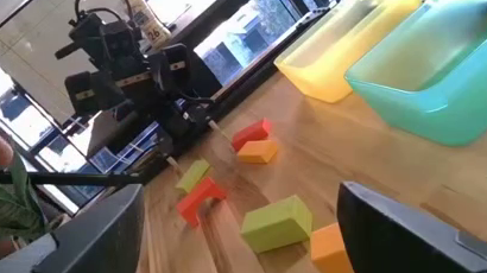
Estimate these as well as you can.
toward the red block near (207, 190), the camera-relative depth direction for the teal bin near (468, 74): farther
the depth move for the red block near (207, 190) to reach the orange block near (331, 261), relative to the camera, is closer
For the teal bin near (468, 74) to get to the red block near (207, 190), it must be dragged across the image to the left.
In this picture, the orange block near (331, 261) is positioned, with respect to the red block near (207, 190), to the right.
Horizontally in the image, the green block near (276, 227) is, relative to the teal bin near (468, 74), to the left.
